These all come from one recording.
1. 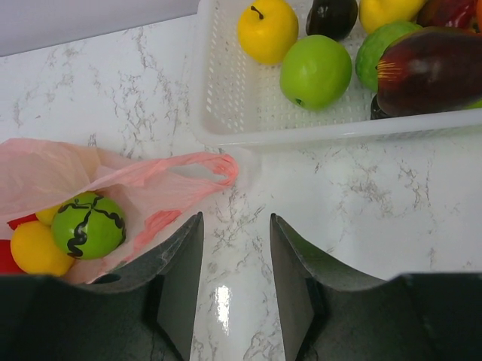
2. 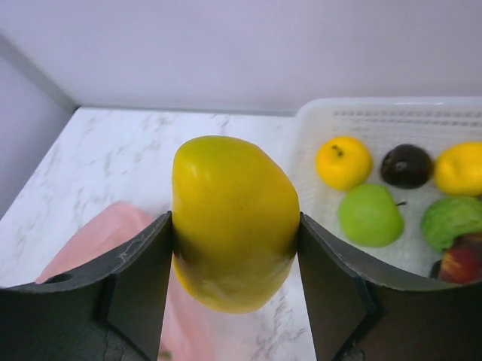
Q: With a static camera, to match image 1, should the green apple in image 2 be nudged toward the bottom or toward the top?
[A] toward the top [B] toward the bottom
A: A
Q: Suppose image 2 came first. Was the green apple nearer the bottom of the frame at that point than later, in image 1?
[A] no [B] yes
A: B
